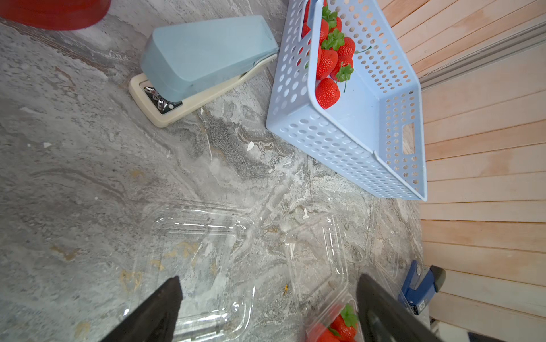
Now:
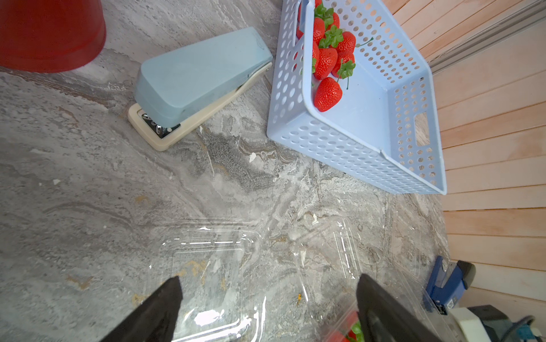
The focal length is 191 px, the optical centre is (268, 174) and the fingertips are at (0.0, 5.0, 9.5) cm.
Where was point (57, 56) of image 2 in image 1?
[58, 13]
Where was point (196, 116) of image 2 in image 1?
[198, 97]
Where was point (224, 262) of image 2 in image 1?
[215, 247]
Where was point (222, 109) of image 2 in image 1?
[224, 95]
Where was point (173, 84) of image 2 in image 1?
[183, 55]
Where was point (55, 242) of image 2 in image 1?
[41, 208]
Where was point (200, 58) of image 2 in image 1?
[211, 36]
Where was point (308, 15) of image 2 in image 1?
[316, 12]
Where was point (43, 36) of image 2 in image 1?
out of view
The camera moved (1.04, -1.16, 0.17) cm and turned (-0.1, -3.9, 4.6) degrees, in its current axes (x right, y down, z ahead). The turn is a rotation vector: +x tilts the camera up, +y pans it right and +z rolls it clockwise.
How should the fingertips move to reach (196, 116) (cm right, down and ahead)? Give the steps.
Same point in image 1: (198, 97)
Lens distortion: small
With the camera's turn undone = (198, 97) rotated by (0.1, 3.9, -4.6) degrees = (207, 104)
Shift in y = 104 - 116 = -12 px
Pixels from centre = 104 - 174 = -70 px
Depth = (focal length · move down - pixels from centre · move ahead) / shift = (191 · (-1.16) - (-70) · 0.17) / (-12) = (-221.56 - (-11.9)) / (-12) = -209.66 / (-12) = 17.5 cm
Right of the camera ≈ -6.5 cm
Down from the camera ≈ -4.9 cm
From the fingertips = (right, down, depth) - fingertips = (-6.5, -4.9, 17.5) - (0.0, 5.0, 9.5) = (-6.5, -9.9, 8.0) cm
Between the fingers? no
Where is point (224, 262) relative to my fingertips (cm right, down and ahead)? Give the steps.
Same point in image 1: (215, 247)
Lens distortion: small
With the camera's turn undone = (215, 247) rotated by (0.1, 3.9, -4.6) degrees = (235, 249)
Shift in y = 249 - 262 = -13 px
Pixels from centre = 249 - 174 = 75 px
Depth = (focal length · move down - pixels from centre · move ahead) / shift = (191 · (-1.16) - 75 · 0.17) / (-13) = (-221.56 - 12.75) / (-13) = -234.31 / (-13) = 18.0 cm
Right of the camera ≈ -4.2 cm
Down from the camera ≈ 7.8 cm
From the fingertips = (right, down, depth) - fingertips = (-4.2, 7.8, 18.0) - (0.0, 5.0, 9.5) = (-4.2, 2.8, 8.5) cm
Between the fingers? no
